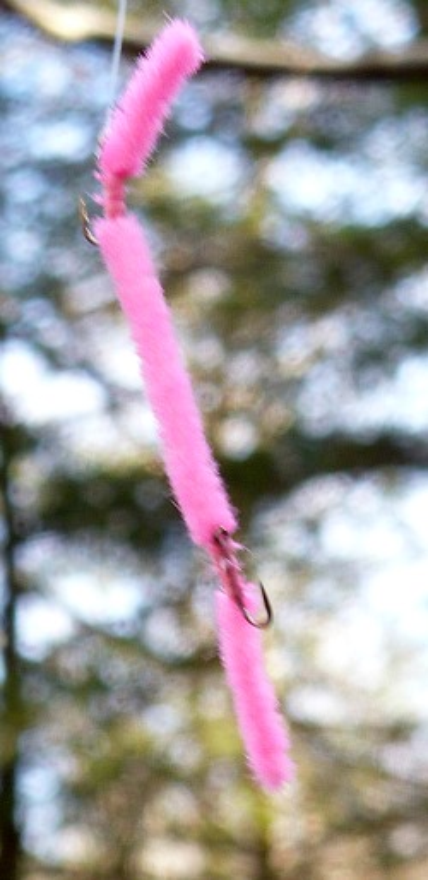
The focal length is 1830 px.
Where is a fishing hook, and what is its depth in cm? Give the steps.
Location: (233, 579)
Endpoints: (214, 535), (264, 629)
Size in the image = √((264 − 214)² + (629 − 535)²) = 106 px
Real size ≈ 1.2 cm
Depth = focal length × real size ÷ size in the image = 1830 × 1.2 ÷ 106 = 20.7 cm
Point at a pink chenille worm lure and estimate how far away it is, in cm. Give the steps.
Location: (177, 391)
Endpoints: (142, 55), (266, 788)
Size in the image = √((266 − 142)² + (788 − 55)²) = 743 px
Real size ≈ 8.4 cm
Depth = focal length × real size ÷ size in the image = 1830 × 8.4 ÷ 743 = 20.7 cm
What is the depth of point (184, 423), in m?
0.21
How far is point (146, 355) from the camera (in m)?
0.21
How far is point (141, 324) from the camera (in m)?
0.21
